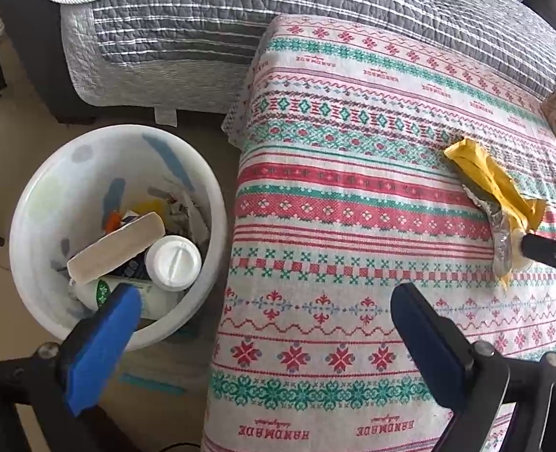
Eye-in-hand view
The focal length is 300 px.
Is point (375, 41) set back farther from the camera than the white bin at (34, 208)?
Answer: Yes.
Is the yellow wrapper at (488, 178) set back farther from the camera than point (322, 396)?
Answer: Yes.
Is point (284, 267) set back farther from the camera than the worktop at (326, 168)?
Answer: No.
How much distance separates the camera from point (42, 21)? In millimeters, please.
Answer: Approximately 290 mm.
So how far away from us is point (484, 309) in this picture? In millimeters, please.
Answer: Approximately 188 mm.
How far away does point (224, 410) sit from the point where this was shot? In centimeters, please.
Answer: Approximately 15.2 cm.
